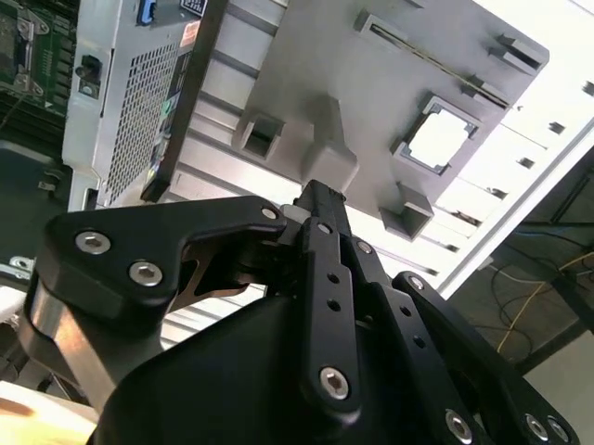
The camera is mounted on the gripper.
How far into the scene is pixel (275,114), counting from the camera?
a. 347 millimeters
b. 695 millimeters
a.
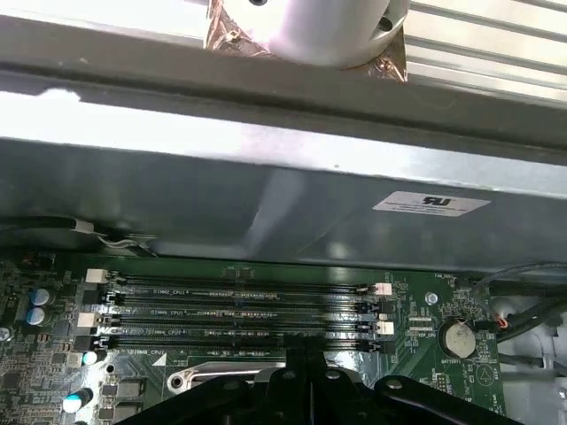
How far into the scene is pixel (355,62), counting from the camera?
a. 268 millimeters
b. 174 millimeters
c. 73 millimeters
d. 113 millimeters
a.
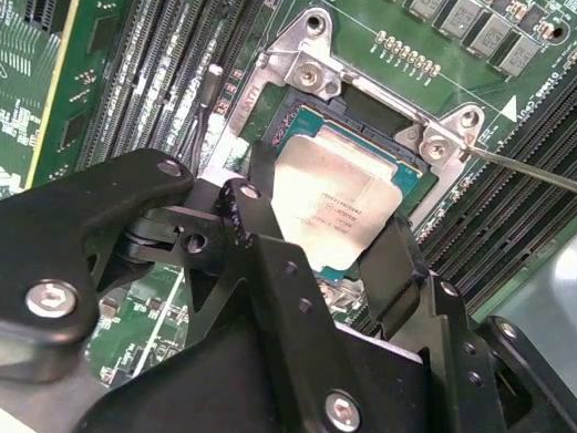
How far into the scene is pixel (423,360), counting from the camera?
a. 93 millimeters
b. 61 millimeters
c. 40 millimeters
a.
